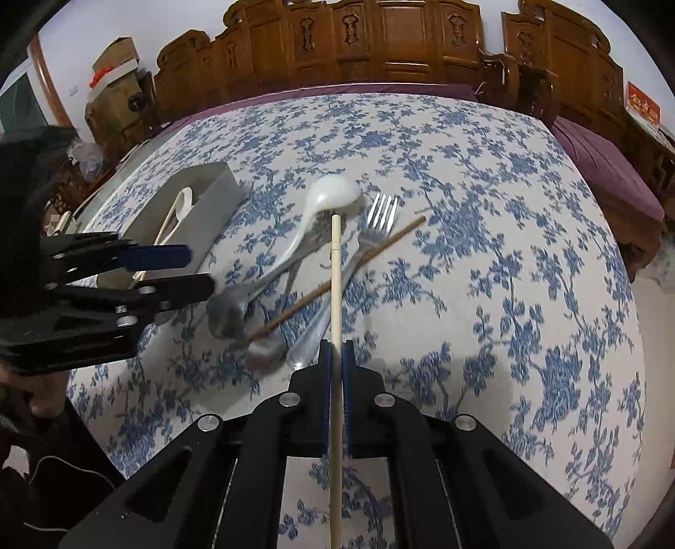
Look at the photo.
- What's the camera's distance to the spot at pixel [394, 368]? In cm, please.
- Depth: 17.3 centimeters.
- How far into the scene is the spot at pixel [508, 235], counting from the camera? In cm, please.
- It's 21.7 centimeters away.
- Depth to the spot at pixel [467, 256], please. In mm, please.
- 212 millimeters, roughly.
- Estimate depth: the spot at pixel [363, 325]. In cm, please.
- About 19.5 centimeters.
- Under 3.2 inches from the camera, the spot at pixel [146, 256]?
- nope
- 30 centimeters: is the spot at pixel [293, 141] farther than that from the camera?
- yep
